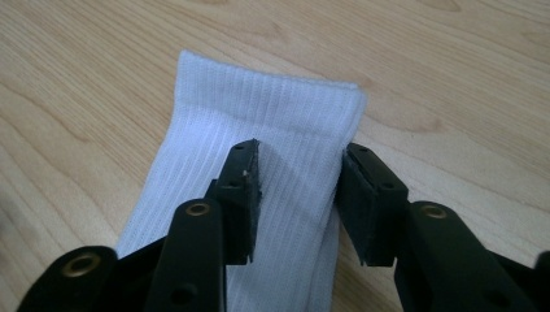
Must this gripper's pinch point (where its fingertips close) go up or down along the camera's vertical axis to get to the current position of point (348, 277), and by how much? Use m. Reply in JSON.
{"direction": "down", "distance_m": 0.037}

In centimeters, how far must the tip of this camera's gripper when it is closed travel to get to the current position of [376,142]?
3.5

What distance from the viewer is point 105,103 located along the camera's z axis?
130mm

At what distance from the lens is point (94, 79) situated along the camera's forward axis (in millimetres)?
134

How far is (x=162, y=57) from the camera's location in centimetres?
13.5

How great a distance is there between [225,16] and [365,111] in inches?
3.26

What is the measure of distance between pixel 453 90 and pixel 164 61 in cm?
13.1

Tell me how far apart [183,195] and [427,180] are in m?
0.092

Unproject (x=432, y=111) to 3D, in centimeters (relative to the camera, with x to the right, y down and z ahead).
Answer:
(6.6, -1.9, 11.7)

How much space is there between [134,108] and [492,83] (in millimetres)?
157

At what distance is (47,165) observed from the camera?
0.403 feet

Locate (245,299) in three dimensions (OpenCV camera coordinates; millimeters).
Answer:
(-9, 44, 86)

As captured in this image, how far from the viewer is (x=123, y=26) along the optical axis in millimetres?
142

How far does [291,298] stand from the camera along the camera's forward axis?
0.277ft

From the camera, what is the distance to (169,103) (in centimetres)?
12.7

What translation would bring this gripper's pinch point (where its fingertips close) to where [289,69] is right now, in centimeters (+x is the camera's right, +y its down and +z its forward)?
(-0.2, -4.6, 1.5)

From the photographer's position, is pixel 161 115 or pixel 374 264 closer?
pixel 374 264

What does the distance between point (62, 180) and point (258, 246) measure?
0.305 ft

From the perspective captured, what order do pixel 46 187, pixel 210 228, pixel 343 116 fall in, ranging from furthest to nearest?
1. pixel 46 187
2. pixel 343 116
3. pixel 210 228

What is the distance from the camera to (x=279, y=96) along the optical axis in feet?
0.335

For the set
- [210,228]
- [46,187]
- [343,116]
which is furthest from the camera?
[46,187]

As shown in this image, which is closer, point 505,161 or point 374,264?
point 374,264

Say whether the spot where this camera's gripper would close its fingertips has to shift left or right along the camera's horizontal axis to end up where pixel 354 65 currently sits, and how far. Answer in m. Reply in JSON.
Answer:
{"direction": "right", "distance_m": 0.027}

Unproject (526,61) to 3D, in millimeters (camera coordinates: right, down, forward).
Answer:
(108, -40, 120)

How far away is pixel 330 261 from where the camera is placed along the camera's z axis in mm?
94

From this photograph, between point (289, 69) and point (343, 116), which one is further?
point (289, 69)
